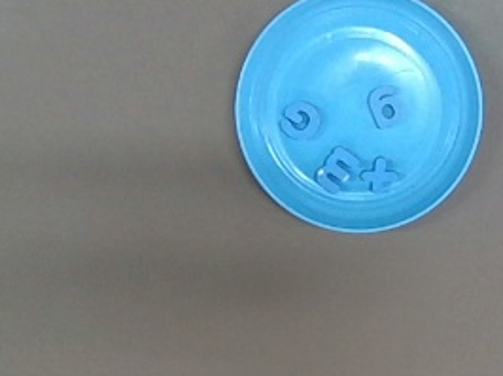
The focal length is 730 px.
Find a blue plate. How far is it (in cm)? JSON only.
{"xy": [358, 108], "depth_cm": 60.3}
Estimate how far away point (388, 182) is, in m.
0.610
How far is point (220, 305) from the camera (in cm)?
64.3
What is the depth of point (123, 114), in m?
0.617
